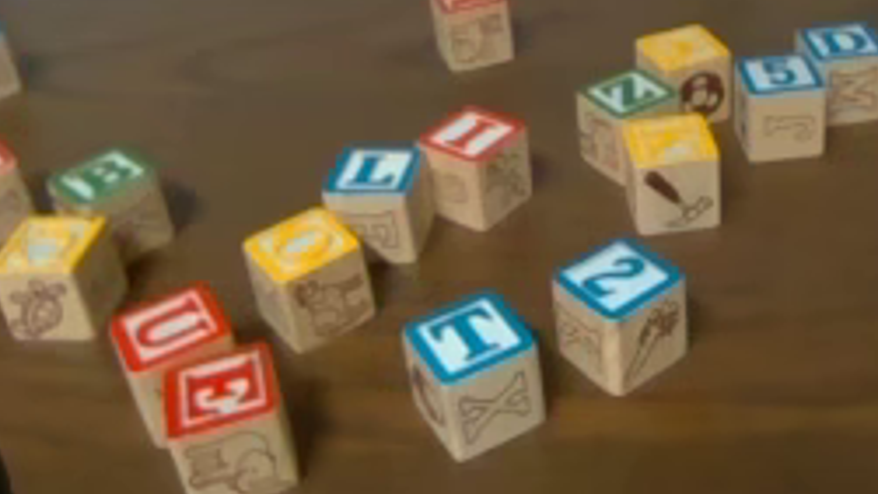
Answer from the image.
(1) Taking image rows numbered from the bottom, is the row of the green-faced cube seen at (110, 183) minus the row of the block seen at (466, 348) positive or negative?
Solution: Positive
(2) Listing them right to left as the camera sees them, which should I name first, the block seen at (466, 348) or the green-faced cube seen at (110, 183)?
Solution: The block
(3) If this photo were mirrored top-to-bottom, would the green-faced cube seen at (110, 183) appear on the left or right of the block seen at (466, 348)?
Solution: Left
